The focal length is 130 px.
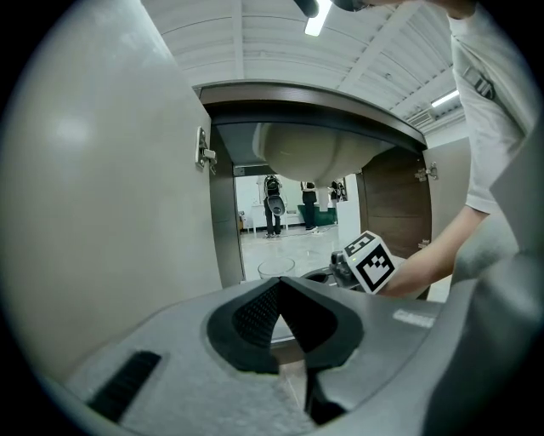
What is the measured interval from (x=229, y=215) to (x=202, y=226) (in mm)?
273

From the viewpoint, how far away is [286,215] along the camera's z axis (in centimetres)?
377.6

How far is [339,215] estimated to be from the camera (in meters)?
1.860

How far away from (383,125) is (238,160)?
54.9 centimetres

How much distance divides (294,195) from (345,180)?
2164mm

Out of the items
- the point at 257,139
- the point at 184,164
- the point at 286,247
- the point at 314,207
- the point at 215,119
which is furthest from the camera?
the point at 314,207

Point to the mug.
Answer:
(277, 267)

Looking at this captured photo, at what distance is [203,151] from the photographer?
6.48 inches

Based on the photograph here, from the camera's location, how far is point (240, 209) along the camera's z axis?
4030 millimetres

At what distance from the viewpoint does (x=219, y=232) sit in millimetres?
295

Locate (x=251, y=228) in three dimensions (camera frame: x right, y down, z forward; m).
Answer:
(-0.804, 0.434, 3.952)

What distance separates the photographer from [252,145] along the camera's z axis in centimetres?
43.2

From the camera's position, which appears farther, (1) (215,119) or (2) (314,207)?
(2) (314,207)

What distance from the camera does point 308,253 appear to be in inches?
57.65

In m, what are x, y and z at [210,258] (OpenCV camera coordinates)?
(-0.102, 0.067, 0.179)

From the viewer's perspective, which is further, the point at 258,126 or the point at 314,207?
the point at 314,207

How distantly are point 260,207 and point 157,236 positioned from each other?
350.7 centimetres

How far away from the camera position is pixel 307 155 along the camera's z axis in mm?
363
